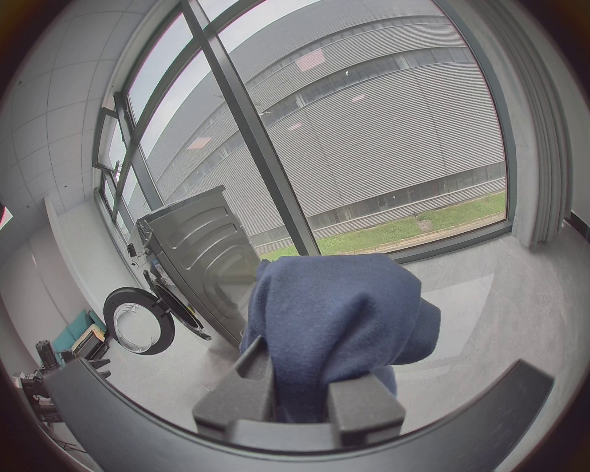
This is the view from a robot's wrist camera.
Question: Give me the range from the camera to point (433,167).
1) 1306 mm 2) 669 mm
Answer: 2

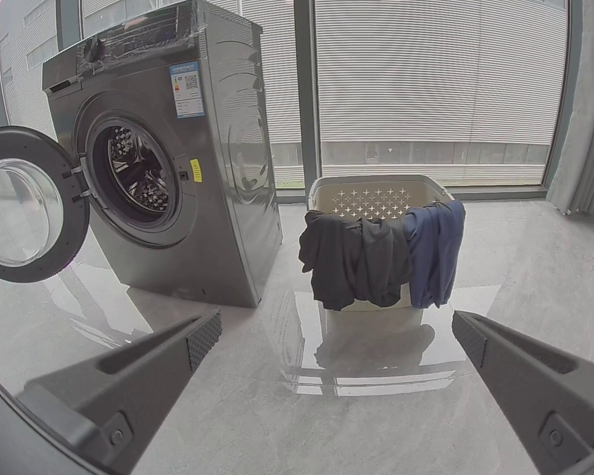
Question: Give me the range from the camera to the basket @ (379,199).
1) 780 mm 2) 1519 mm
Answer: 1

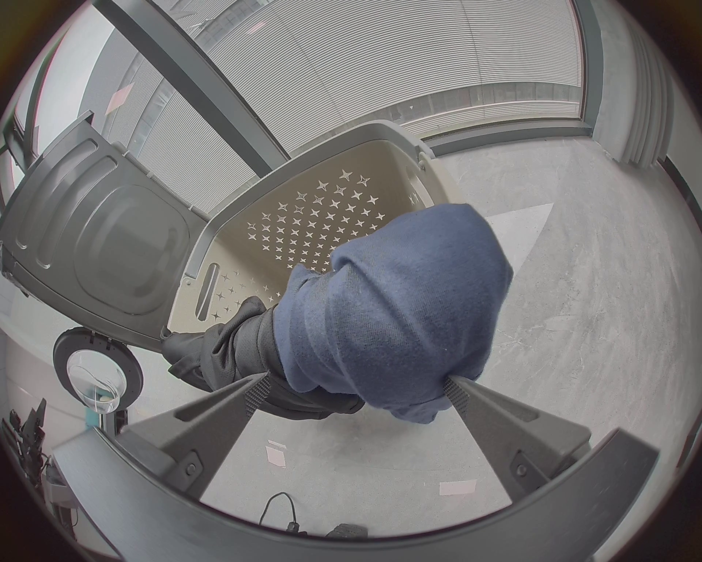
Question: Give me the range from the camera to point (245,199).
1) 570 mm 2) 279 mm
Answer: 2

